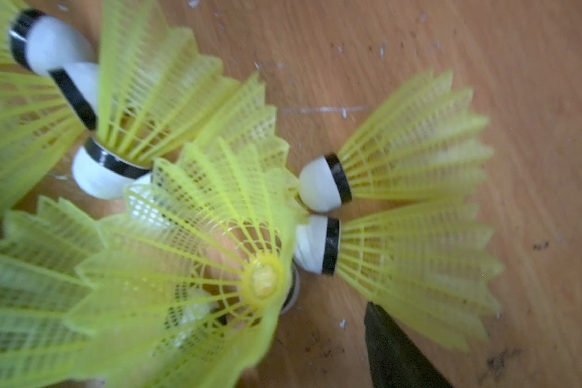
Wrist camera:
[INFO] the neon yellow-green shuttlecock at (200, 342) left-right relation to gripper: Left.
